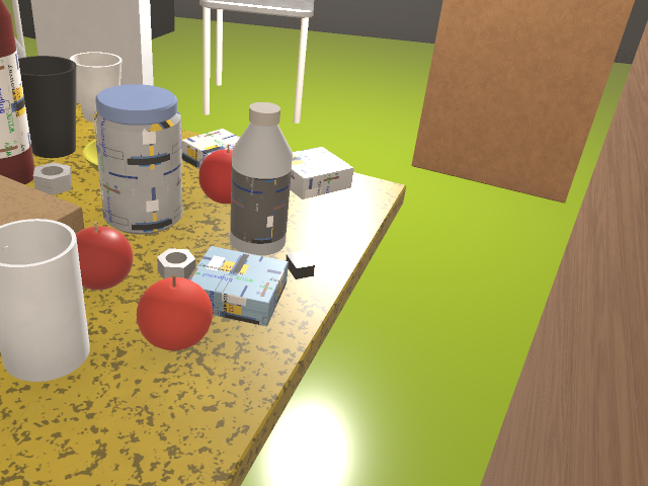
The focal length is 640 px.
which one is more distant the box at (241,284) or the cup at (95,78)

the cup

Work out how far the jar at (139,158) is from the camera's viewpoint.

about 62.8 centimeters

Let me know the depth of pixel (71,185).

about 75.0 centimeters

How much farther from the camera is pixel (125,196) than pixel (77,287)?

about 17.0 centimeters

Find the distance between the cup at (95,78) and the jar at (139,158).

about 31.4 centimeters

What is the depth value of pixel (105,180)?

about 65.1 centimeters

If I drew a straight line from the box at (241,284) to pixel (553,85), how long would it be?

about 184.2 centimeters

